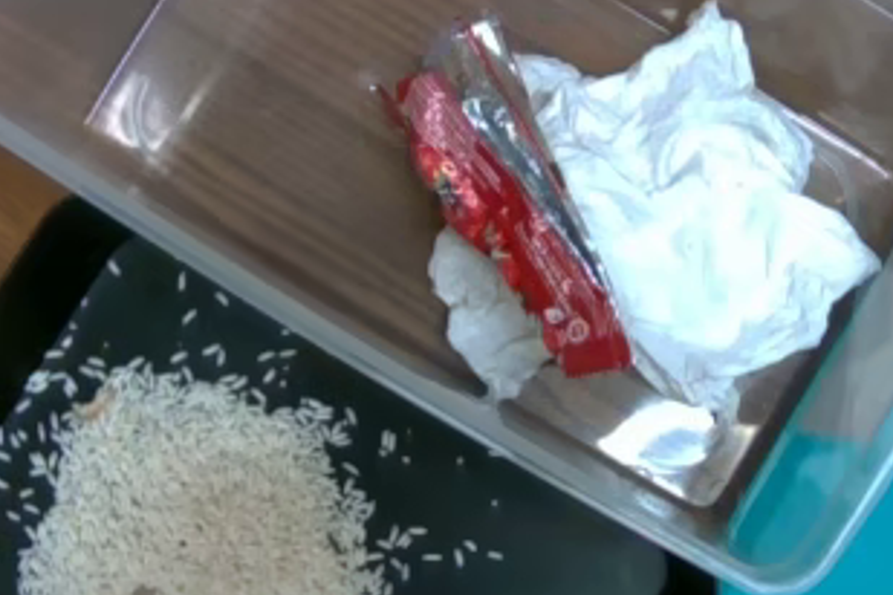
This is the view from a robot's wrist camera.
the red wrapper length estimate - 12.2cm
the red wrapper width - 3.9cm
